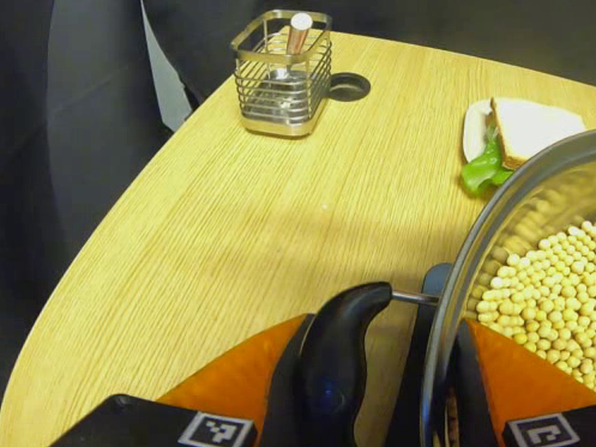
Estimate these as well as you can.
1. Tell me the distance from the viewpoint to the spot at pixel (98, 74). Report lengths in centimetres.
around 47.7 centimetres
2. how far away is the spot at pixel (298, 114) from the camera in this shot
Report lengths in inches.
around 13.1 inches
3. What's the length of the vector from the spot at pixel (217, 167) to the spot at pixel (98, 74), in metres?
around 0.323 metres
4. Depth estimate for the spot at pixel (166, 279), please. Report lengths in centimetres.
around 28.0 centimetres
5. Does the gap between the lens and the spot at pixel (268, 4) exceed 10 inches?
yes
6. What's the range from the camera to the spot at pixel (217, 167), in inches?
around 13.6 inches
